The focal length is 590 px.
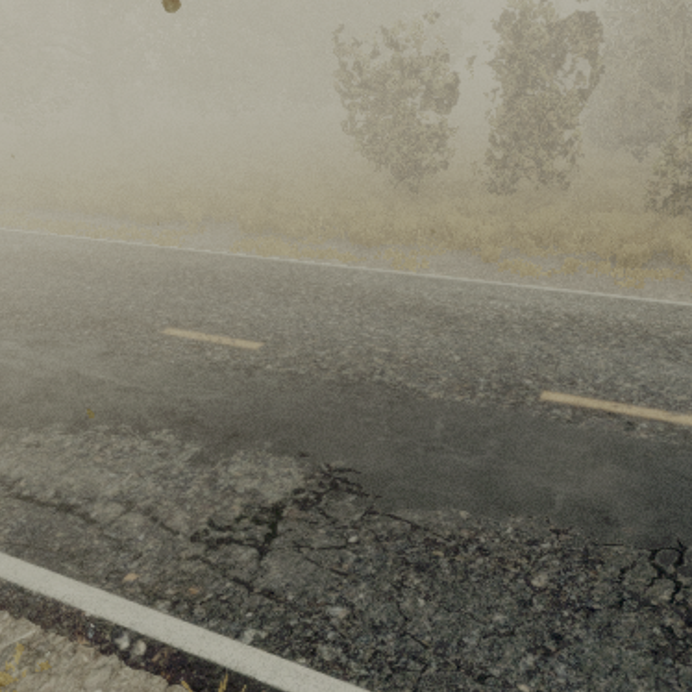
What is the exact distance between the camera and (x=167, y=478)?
5282mm

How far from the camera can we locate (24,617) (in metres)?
4.23

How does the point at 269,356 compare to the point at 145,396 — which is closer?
the point at 145,396

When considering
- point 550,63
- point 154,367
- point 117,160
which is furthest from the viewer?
point 117,160

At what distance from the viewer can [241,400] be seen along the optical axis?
6.34 metres

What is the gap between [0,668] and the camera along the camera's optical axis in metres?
3.91

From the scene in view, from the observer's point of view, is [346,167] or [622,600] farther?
[346,167]

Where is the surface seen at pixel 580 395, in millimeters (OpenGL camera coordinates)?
(2419, -507, -5830)

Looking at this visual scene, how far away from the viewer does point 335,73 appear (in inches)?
615

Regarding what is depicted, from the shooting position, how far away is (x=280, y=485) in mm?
5014

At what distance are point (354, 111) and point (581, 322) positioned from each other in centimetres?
1052

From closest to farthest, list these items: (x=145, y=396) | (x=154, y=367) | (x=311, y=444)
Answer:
1. (x=311, y=444)
2. (x=145, y=396)
3. (x=154, y=367)

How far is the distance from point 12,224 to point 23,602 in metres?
13.7

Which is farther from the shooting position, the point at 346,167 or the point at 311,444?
the point at 346,167

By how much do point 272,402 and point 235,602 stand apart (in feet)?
8.29

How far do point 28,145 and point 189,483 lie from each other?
89.7 feet

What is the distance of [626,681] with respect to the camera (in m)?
3.08

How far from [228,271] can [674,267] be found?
7.88 metres

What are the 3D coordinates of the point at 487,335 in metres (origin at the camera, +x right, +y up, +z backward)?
(1.81, 0.12, -7.36)

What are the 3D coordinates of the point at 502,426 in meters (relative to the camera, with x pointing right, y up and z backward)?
(1.50, -0.77, -5.44)

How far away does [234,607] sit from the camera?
395 centimetres

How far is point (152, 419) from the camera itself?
20.3 feet

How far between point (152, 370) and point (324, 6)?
90.9 feet
